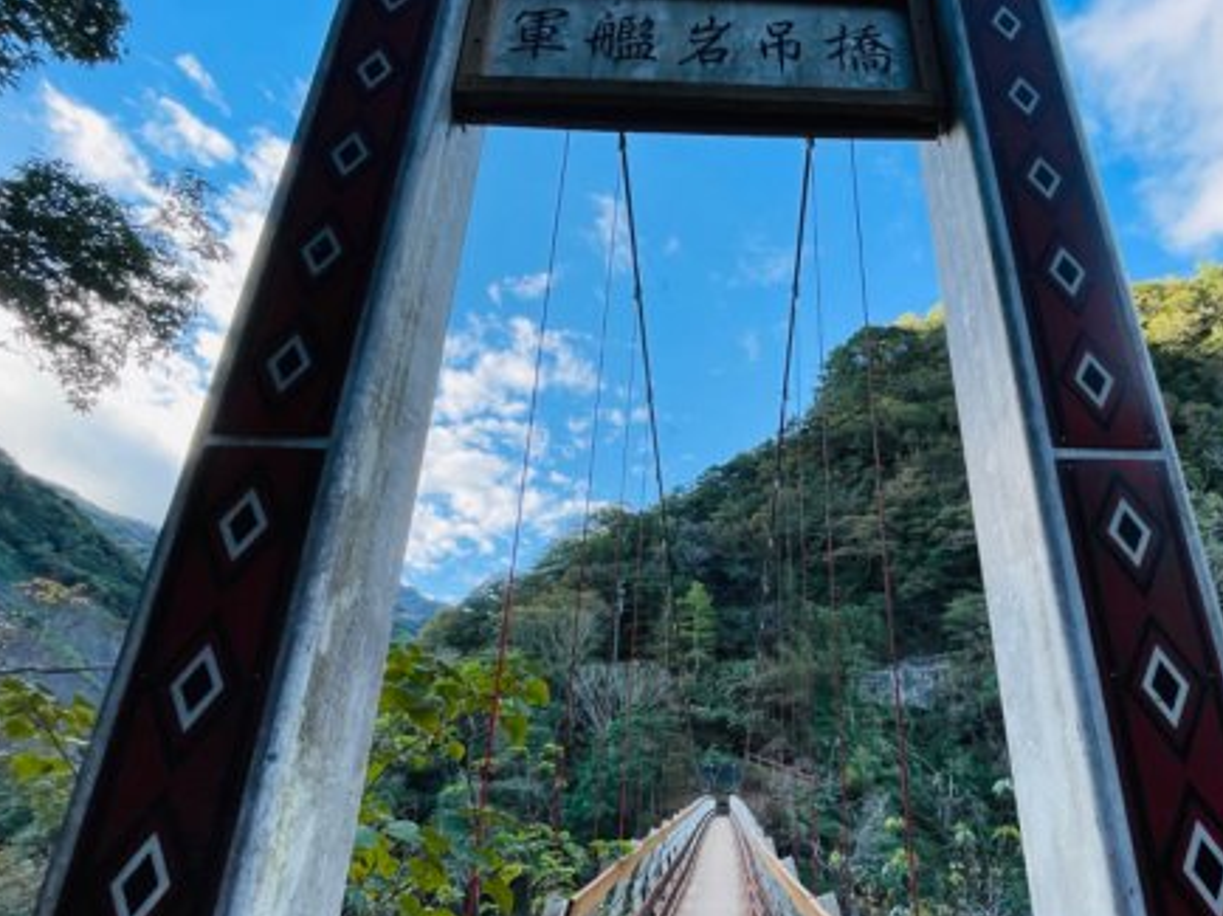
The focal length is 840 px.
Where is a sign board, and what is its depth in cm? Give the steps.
Position in the image: (697, 52)
Edge pixels: (466, 40), (934, 63)
Apparent size = √((934 − 466)² + (63 − 40)²) = 469 px
Real size ≈ 138.8 cm
Depth = focal length × real size / apparent size = 840 × 138.8 / 469 = 248.6 cm
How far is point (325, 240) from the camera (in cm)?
208.6
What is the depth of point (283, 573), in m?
1.787
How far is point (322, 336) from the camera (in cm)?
199.0
